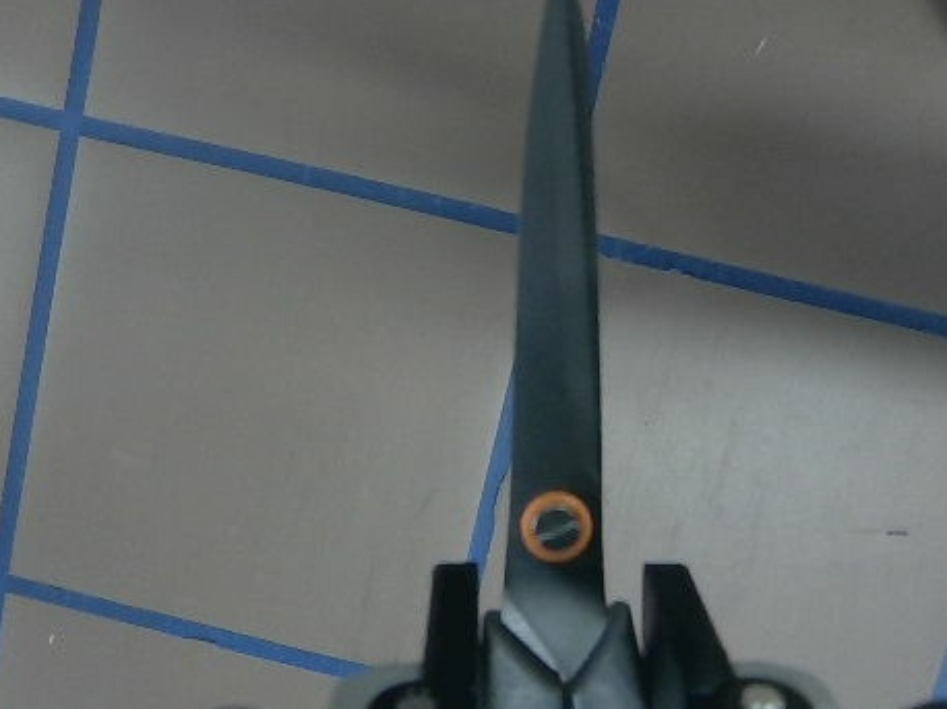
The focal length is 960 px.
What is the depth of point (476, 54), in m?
0.448
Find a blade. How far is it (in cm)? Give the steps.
Pixel: (555, 598)
Edge pixels: (517, 323), (596, 323)
Apparent size = 596 - 517 = 79 px
True size ≈ 1.2 cm
Depth = focal length · true size / apparent size = 960 · 1.2 / 79 = 14.6 cm
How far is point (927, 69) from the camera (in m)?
0.435
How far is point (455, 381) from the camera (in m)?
0.469
